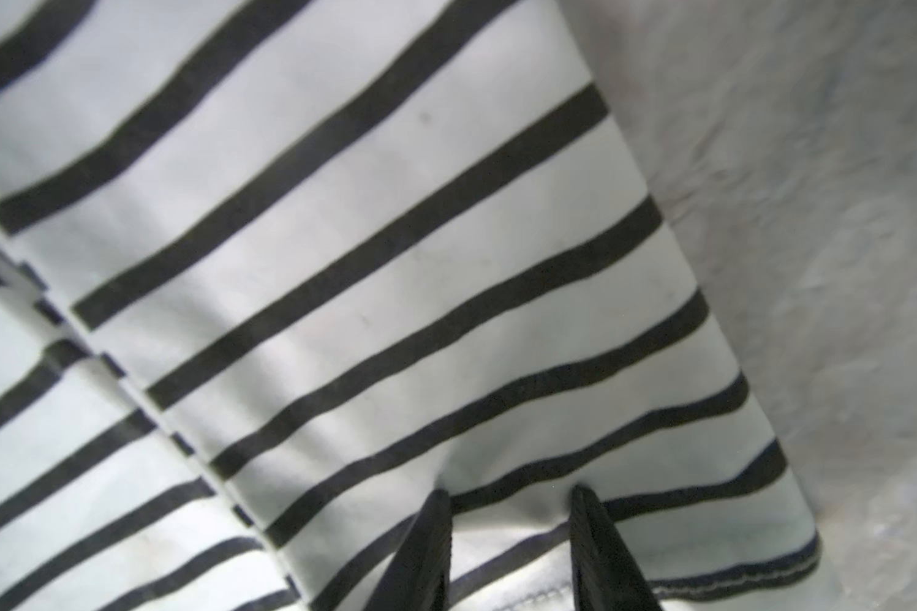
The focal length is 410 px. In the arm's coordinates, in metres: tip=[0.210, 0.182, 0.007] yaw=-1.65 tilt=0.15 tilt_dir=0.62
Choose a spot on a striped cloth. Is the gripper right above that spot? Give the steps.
Striped cloth: at (273, 136)
Going straight down, the gripper lands at: (502, 513)
Offset right in the picture ≈ -0.034 m
Offset up in the picture ≈ 0.077 m
Picture right, in the arm's axes = (cos(yaw), sin(yaw)) = (cos(-1.65), sin(-1.65)) = (-0.079, -0.997)
Picture up, in the arm's axes = (-sin(yaw), cos(yaw)) = (0.997, -0.079)
Move = offset right * picture right + offset up * picture up = -0.034 * (-0.079, -0.997) + 0.077 * (0.997, -0.079) = (0.079, 0.028) m
Goal = tip + move = (0.210, 0.182) + (0.079, 0.028) = (0.289, 0.210) m
Distance to move = sqrt(0.079^2 + 0.028^2) = 0.084 m
Lined up (within 0.02 m)? 0.084 >= 0.02, so no
